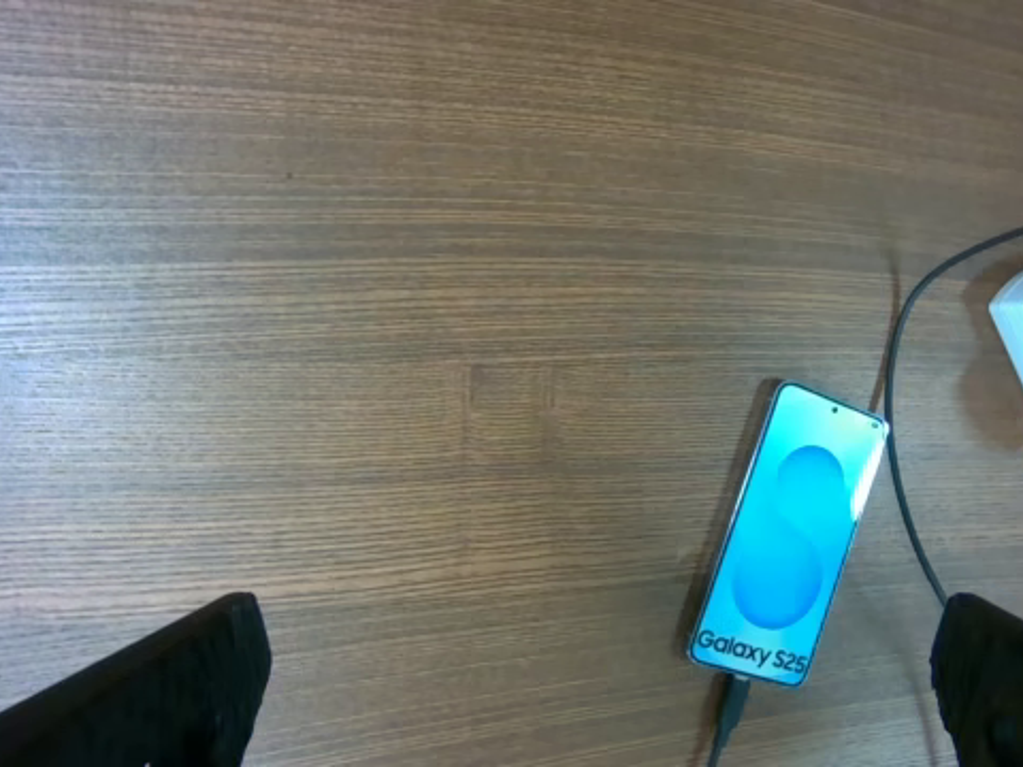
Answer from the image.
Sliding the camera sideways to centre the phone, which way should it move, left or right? Right.
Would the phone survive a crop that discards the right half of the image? No.
